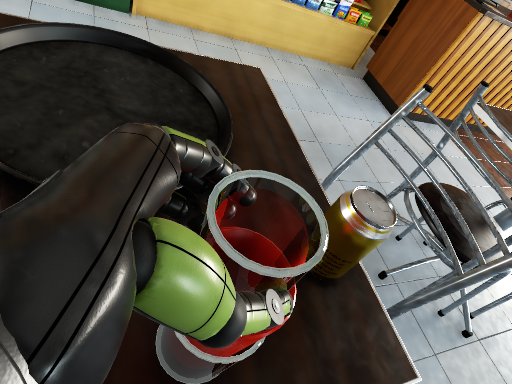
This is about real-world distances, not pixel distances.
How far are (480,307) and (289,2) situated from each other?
2301mm

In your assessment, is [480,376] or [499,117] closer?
[499,117]

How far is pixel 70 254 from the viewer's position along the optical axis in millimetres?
74

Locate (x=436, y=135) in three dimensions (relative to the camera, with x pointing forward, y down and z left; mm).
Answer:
(2857, -486, -1552)

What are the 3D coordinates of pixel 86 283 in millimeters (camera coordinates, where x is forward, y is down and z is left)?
(73, 20, 37)

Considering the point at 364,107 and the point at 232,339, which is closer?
the point at 232,339

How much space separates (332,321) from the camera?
0.383 meters

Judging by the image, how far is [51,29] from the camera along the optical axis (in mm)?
501

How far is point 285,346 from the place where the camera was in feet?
1.125

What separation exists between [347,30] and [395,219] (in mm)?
2854

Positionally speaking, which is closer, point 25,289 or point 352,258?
point 25,289

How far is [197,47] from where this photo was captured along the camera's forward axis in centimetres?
225.0

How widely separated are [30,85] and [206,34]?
87.97 inches

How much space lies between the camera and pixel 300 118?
216.9cm

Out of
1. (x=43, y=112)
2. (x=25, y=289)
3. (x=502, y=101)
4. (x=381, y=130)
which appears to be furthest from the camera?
(x=502, y=101)

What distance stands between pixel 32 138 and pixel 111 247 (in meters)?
0.380

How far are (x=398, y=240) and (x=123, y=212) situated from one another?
1.844 metres

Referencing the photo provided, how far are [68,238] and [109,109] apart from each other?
1.423 feet

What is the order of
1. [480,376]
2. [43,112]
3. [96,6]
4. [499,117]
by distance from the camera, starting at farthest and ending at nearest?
[96,6]
[480,376]
[499,117]
[43,112]

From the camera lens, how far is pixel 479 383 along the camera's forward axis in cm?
136.1

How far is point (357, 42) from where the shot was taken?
9.495 ft

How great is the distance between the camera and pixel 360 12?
2.730 m

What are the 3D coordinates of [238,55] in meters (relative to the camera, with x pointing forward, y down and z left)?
(2.406, -0.988, 0.127)
